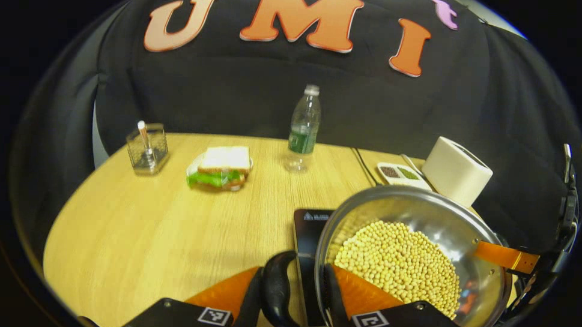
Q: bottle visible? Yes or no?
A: yes
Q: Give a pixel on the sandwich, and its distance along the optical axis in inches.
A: (220, 168), 14.7 in
